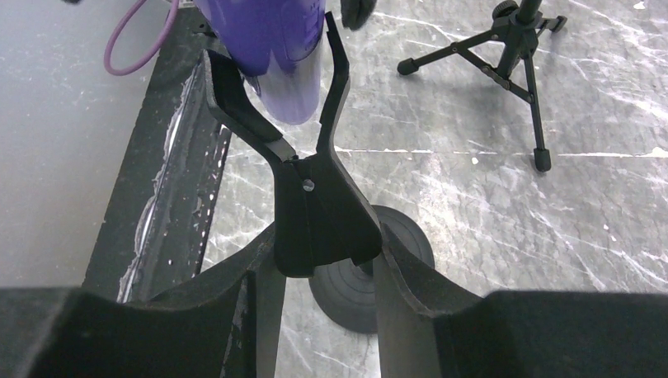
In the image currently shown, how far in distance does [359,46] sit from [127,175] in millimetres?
296

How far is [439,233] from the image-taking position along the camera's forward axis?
1.047 ft

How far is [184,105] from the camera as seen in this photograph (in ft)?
1.365

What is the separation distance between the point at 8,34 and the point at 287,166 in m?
0.643

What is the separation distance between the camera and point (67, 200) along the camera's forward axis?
0.395m

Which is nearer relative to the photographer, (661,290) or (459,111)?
(661,290)

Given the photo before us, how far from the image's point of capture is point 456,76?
0.376 meters

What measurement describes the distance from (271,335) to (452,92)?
0.331m

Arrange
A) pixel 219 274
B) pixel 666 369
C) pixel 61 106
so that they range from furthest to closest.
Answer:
pixel 61 106 > pixel 219 274 > pixel 666 369

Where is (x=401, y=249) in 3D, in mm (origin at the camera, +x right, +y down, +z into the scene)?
(21, 19, 110)

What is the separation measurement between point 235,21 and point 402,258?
0.245 ft

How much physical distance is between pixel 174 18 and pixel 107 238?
278mm

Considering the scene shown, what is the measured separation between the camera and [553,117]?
0.341 m

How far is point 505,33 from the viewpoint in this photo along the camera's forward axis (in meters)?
0.296

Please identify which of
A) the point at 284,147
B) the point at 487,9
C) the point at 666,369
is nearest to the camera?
the point at 666,369

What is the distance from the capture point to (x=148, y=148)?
0.401 meters

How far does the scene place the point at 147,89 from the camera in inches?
17.10

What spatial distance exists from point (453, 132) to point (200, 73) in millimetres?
301

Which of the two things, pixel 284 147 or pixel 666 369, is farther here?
pixel 284 147

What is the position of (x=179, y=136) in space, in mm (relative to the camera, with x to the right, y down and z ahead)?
(-172, -58, 402)

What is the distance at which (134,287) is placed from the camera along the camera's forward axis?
34.5 centimetres

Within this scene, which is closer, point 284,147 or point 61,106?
point 284,147

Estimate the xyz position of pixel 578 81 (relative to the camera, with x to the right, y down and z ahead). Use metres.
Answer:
(0.247, -0.109, 0.350)
